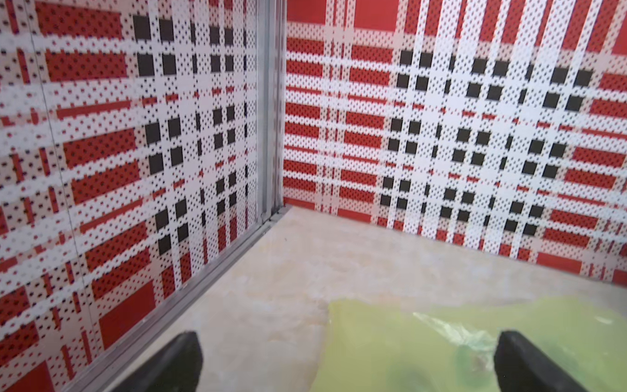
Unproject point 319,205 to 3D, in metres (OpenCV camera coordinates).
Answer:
(0.015, 0.016, 0.624)

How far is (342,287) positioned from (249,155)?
0.906 feet

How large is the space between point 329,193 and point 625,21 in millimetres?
499

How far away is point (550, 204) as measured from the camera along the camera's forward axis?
475mm

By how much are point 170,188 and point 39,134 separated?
153 mm

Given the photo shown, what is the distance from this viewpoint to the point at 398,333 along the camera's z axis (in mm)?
348

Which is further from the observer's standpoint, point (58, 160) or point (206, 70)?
point (206, 70)

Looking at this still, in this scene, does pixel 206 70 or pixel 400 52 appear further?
pixel 400 52

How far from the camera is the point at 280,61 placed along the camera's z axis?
1.717 ft

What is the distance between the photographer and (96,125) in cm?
30.6

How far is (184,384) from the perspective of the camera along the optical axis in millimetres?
96

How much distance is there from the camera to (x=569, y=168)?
0.44m

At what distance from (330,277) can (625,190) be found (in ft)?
1.53

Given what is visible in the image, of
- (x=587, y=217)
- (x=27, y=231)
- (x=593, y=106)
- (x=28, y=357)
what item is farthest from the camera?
(x=587, y=217)

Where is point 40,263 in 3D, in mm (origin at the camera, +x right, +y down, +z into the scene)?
(-227, 52, 292)

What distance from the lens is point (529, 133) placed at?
0.45 metres

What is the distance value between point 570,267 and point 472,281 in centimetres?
22.5

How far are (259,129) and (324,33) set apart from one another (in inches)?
7.44

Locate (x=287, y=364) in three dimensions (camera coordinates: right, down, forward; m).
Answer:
(-0.023, 0.150, 0.315)

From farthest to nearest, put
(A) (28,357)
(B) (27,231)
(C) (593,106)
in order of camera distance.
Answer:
(C) (593,106) → (A) (28,357) → (B) (27,231)

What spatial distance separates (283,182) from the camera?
629 mm

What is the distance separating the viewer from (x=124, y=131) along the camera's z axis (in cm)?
33.3
